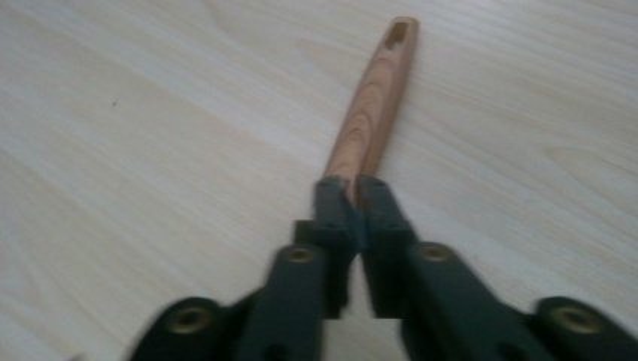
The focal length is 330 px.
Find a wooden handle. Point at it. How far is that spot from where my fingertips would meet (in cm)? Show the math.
Where the fingertips would meet: at (344, 199), depth ≈ 11.2 cm
Wooden handle: at (355, 157), depth ≈ 13.7 cm
Forward = object depth - fingertip depth = 13.7 - 11.2 = 2.5 cm
Right of the fingertips ≈ 0.7 cm
Down from the fingertips ≈ -1.6 cm
Straight-line distance = sqrt(forward^2 + right^2 + down^2) = sqrt(2.5^2 + 0.7^2 + (-1.6)^2) = 3.0 cm
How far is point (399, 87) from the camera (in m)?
0.163
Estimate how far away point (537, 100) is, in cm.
16.3
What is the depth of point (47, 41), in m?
0.208
